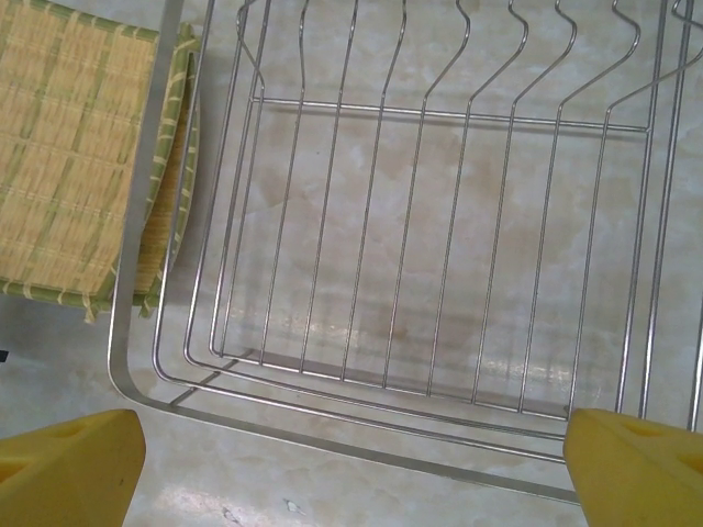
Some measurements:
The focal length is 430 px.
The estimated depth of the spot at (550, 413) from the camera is 29.8 centimeters.
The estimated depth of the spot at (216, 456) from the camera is 33.6 centimeters.
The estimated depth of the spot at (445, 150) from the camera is 32.5 centimeters.
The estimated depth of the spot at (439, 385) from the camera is 31.3 centimeters.
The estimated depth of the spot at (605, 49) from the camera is 31.1 centimeters.
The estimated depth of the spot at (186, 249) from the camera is 35.4 centimeters.
